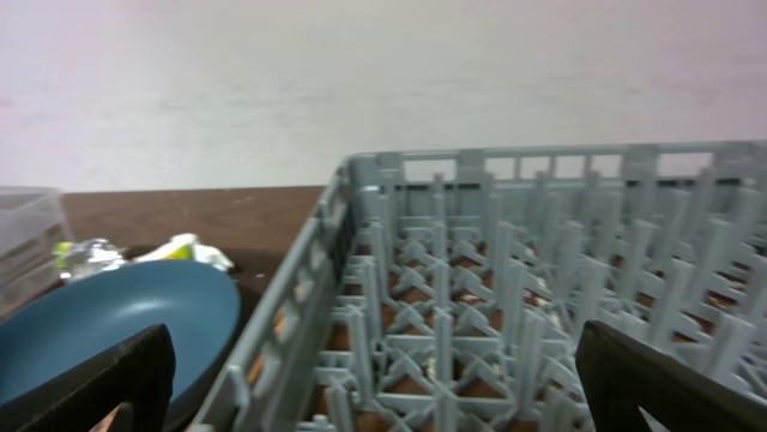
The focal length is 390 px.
The gap from the gripper tips to the blue dish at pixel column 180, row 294 is around 34.5 cm.
